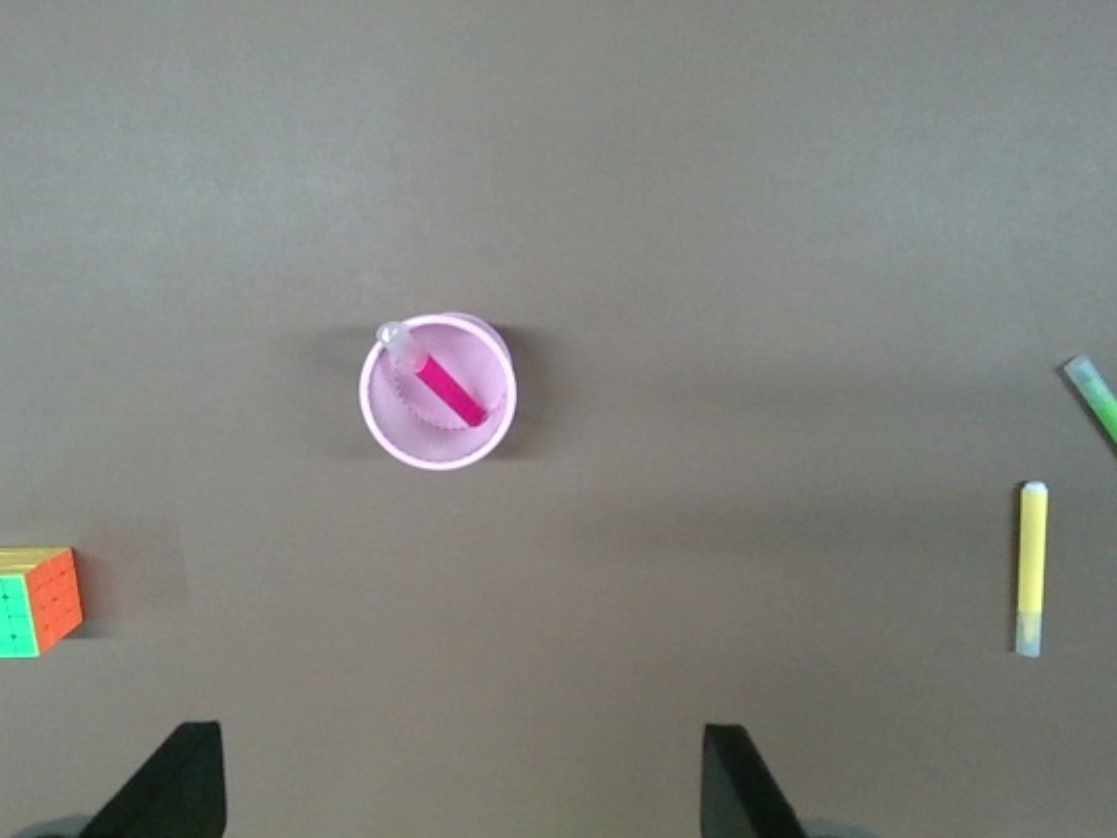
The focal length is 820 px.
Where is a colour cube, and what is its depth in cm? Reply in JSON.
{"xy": [11, 599], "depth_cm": 53.8}
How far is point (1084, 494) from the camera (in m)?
0.58
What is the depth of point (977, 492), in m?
0.58
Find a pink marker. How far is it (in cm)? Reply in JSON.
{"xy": [393, 332], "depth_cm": 44.9}
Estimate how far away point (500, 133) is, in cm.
52.4
